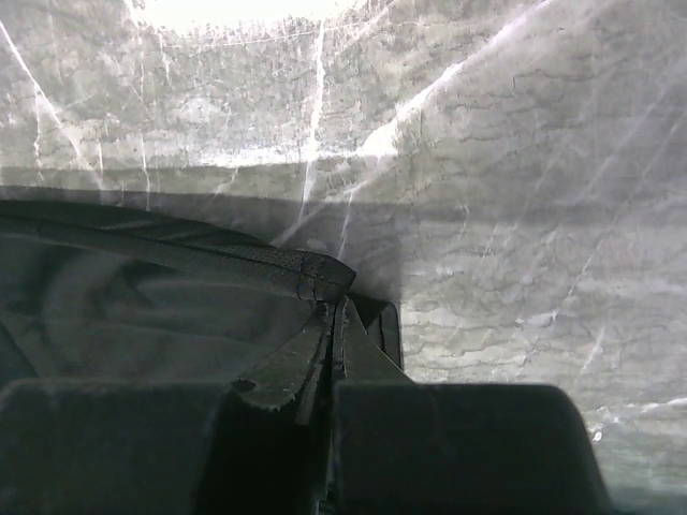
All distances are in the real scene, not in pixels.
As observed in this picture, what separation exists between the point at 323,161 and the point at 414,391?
0.147 m

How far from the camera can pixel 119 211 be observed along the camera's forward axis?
0.211m

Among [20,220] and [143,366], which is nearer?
[20,220]

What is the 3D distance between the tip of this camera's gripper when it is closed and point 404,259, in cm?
5.0

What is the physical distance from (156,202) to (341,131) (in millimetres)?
102

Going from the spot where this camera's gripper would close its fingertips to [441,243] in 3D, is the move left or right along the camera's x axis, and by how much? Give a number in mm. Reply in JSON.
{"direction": "right", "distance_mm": 43}

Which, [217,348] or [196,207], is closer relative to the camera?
[196,207]

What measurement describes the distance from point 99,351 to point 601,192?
307mm

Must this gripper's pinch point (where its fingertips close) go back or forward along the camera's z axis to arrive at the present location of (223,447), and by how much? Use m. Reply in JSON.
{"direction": "back", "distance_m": 0.114}

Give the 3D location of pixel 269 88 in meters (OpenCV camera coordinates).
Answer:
(-0.031, -0.064, 0.161)

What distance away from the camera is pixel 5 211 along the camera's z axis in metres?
0.223

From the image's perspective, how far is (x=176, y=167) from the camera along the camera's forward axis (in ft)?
0.623

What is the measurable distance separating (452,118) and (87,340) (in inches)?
10.73

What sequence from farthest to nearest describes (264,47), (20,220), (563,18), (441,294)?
(20,220)
(441,294)
(264,47)
(563,18)

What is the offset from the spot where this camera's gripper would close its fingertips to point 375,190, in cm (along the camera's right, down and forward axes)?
(1.5, -4.5, 2.4)

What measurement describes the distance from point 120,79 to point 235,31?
2.29 inches

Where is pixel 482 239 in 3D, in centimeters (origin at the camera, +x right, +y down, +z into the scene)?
(5.3, -0.6, 17.3)

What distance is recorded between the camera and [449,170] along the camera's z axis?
0.161 m

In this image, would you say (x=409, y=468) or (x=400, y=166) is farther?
(x=400, y=166)

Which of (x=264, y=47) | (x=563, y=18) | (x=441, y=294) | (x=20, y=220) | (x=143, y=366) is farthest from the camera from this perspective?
(x=143, y=366)

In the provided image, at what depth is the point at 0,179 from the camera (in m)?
0.221

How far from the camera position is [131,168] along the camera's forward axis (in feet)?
0.644

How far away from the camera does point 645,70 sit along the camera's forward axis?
12.9cm

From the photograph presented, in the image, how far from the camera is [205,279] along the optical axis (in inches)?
8.57

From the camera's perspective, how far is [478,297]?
188mm

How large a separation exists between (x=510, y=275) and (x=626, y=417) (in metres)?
0.102

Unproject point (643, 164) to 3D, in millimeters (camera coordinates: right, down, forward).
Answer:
(100, -31, 144)
